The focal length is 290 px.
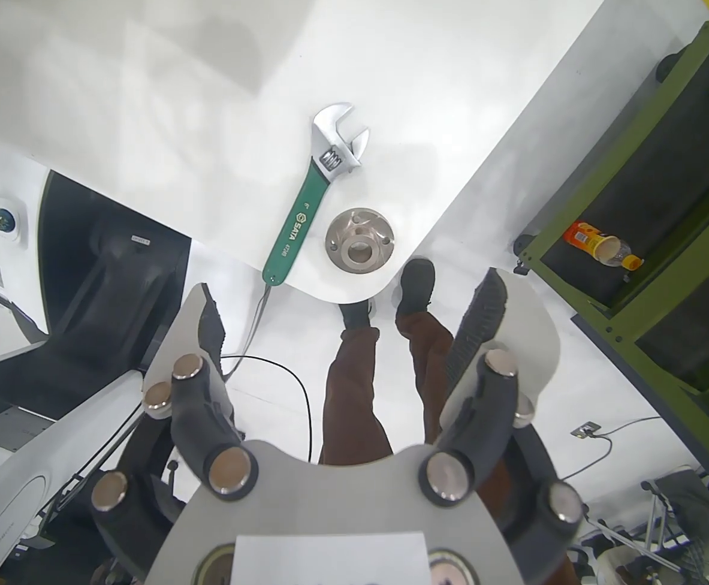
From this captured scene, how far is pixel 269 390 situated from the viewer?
1.244 meters

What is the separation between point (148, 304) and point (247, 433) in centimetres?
99.0

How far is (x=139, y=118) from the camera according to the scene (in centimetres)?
18.8

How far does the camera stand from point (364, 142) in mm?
193

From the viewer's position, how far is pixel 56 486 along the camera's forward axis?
14.75 inches

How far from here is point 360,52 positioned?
16.7 centimetres

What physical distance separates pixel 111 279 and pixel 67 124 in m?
0.534

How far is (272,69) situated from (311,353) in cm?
105.0

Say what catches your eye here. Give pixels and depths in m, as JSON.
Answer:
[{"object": "green-handled wrench", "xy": [307, 204], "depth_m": 0.216}, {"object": "orange bottle", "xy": [595, 244], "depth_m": 0.658}, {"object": "metal flange", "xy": [360, 238], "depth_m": 0.225}]

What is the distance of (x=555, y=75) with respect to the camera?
2.109 feet

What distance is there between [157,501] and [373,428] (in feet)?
1.946

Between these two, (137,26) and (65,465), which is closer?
(137,26)

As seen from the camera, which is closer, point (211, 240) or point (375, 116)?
point (375, 116)

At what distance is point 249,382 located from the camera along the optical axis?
1.216 m

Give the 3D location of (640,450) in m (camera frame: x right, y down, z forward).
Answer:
(1.657, 0.920, 1.572)

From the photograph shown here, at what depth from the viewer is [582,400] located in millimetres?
1314

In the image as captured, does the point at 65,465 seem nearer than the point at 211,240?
No

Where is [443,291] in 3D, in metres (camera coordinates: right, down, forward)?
(0.299, -0.004, 0.987)
